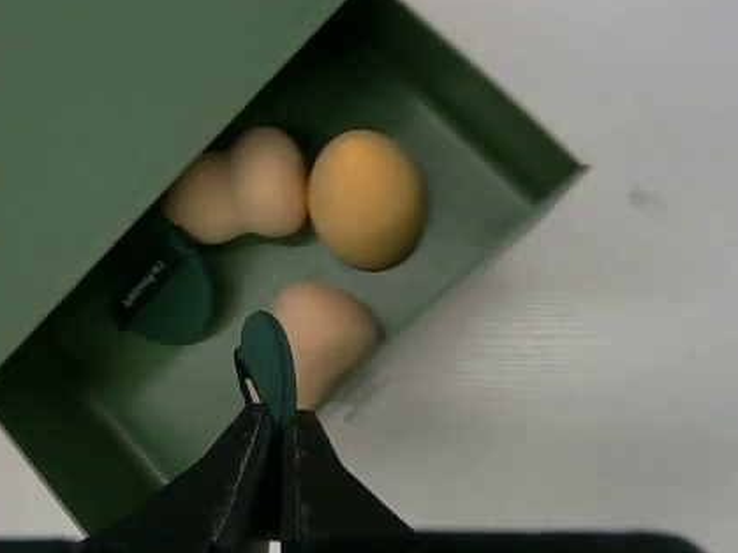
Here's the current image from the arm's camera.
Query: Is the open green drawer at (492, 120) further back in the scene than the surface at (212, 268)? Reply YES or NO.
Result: NO
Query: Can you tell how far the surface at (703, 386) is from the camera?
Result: Looks like 37.1 cm.
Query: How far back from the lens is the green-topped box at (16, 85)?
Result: 21.2 cm or so.
